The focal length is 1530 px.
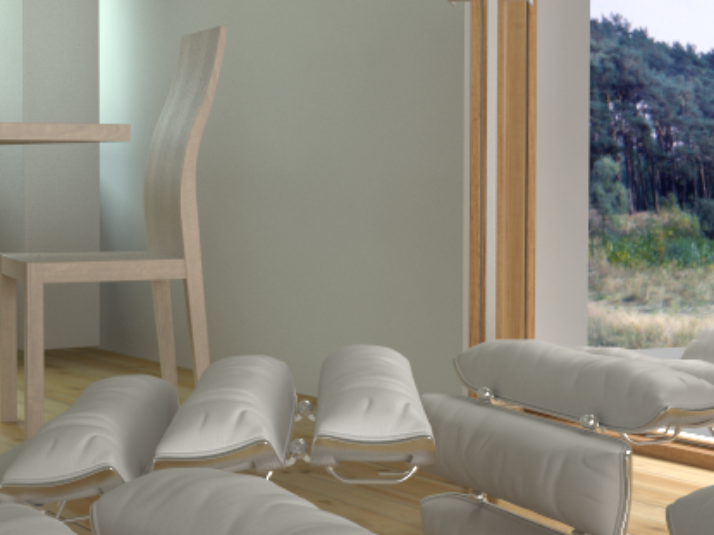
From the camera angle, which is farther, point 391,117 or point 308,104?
point 308,104

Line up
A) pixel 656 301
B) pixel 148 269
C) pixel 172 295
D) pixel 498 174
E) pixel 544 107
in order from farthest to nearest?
pixel 656 301, pixel 172 295, pixel 544 107, pixel 148 269, pixel 498 174

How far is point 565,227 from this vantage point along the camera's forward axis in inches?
160

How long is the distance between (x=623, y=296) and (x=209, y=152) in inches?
559

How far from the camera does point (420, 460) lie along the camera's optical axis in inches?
62.1

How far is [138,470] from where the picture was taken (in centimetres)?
167

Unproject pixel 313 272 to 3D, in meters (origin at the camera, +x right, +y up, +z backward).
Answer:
(-0.13, -0.01, -4.41)

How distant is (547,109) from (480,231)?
1092 mm

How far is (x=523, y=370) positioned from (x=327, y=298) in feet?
6.76

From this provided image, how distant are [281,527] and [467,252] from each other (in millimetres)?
2875

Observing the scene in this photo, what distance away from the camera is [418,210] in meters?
4.00

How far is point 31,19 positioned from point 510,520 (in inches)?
127

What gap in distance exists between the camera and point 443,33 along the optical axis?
12.8 ft

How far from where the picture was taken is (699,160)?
18819 millimetres

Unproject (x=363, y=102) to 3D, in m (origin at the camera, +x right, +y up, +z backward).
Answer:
(0.02, 0.45, -4.18)

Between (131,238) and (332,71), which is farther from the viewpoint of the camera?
(131,238)

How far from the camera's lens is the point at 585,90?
4.08m

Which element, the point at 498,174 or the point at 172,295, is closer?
the point at 498,174

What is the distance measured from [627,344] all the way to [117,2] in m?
14.0

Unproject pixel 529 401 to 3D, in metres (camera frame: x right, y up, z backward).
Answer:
(0.26, -0.20, -2.30)

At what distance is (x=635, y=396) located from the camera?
6.79ft

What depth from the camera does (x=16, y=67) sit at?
5050 millimetres

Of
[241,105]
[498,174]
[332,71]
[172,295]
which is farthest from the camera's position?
[172,295]
